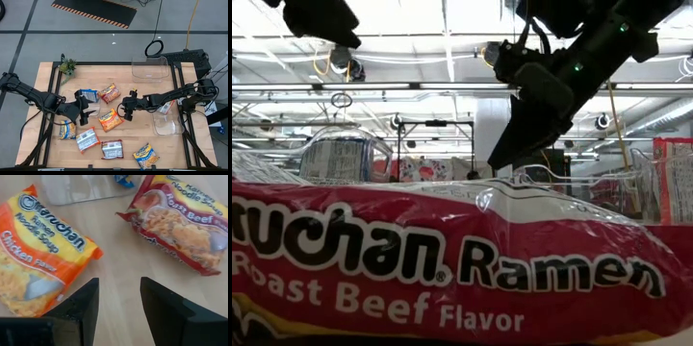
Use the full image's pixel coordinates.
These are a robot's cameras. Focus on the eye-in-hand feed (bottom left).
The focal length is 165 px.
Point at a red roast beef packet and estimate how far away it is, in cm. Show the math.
Pixel: (184, 219)
Edges: (138, 191), (226, 247)
Size in pixels = sqrt((226 - 138)**2 + (247 - 191)**2) = 104 px
True size ~ 11.9 cm
Depth = focal length * true size / size in pixels = 165 * 11.9 / 104 = 18.9 cm
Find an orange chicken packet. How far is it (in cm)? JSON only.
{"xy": [27, 249], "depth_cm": 16.6}
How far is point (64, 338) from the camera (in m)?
0.042
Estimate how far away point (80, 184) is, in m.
0.248
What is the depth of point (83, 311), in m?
0.062
